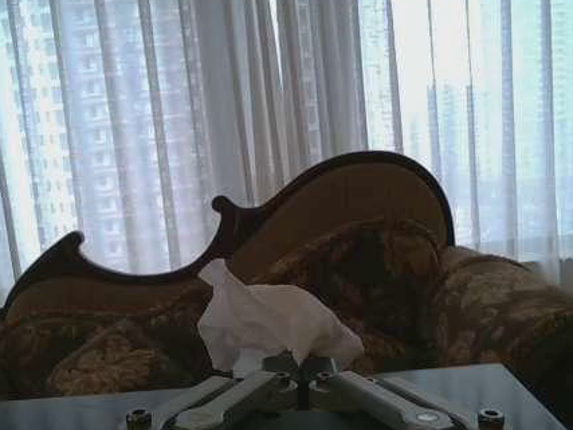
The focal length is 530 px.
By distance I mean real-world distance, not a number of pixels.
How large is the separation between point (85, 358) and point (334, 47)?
1690mm

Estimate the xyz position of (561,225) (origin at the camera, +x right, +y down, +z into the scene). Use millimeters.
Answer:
(1275, 49, 2468)

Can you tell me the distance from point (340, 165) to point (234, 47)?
903 millimetres

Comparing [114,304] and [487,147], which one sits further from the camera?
[487,147]

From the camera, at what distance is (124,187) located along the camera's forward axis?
2414 mm

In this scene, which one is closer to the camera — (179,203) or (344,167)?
(344,167)

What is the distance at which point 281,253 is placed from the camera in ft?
5.841

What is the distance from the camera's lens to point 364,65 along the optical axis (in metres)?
2.414

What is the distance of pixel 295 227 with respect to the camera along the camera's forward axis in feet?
5.928

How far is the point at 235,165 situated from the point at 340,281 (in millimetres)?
1024

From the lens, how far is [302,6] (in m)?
2.393

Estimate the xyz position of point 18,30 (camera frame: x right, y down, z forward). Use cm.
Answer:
(-120.1, -82.5, 234.0)

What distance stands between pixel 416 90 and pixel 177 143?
110.9 cm

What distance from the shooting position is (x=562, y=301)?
1060 millimetres

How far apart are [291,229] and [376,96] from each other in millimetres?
934

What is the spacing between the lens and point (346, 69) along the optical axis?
242.1cm

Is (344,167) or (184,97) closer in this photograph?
(344,167)

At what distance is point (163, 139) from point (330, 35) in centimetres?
88.9

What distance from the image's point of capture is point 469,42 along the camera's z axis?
2405 millimetres

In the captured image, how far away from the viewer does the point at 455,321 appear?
1.331 m

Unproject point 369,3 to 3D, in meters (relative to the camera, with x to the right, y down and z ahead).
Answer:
(0.367, -0.939, 2.394)
